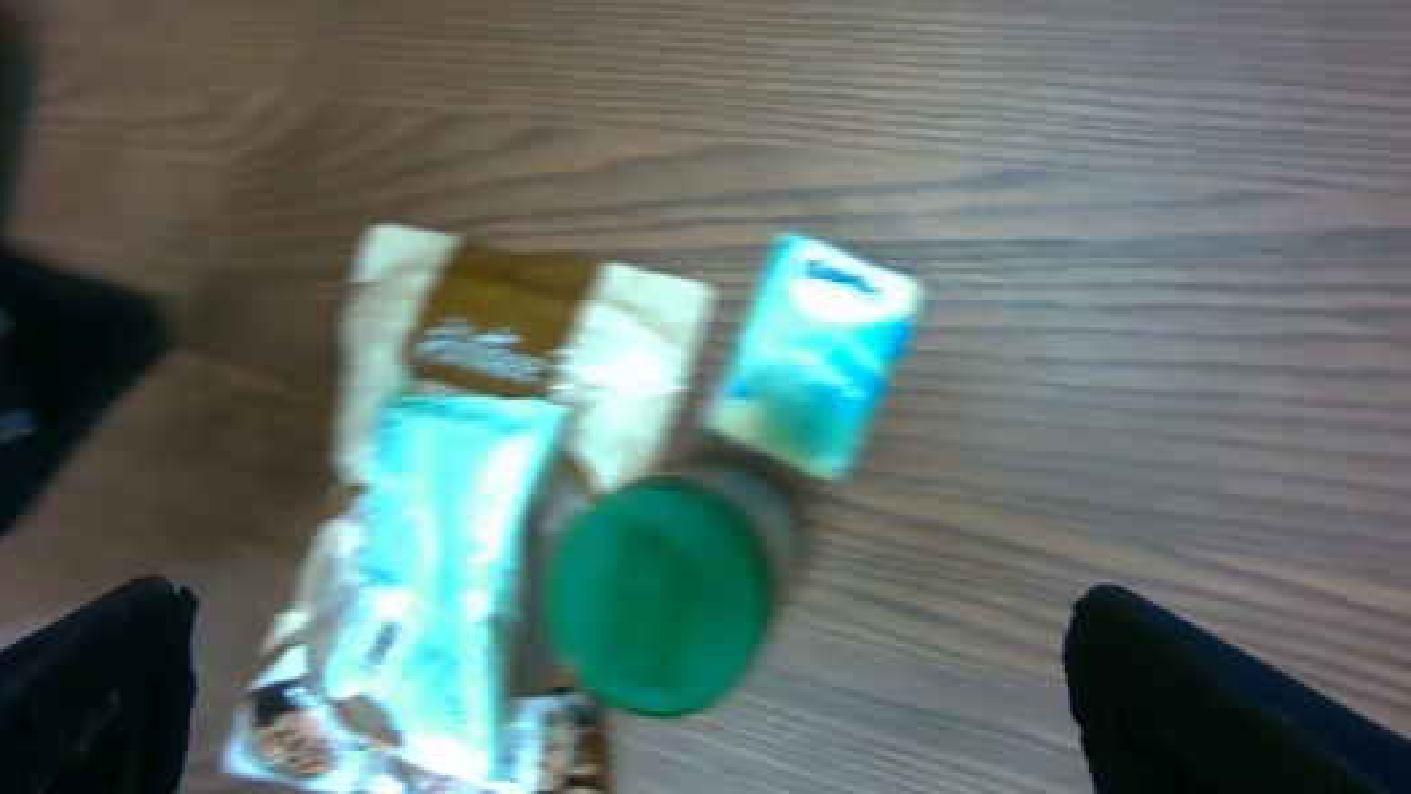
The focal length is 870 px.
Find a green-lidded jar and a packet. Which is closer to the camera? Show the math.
Green-lidded jar: pixel (669, 578), depth: about 24.7 cm
Packet: pixel (519, 352), depth: about 32.7 cm
Depths: 24.7 < 32.7
Closer to the camera: green-lidded jar
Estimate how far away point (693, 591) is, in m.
0.245
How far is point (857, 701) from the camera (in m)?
0.308
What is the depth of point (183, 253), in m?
0.415
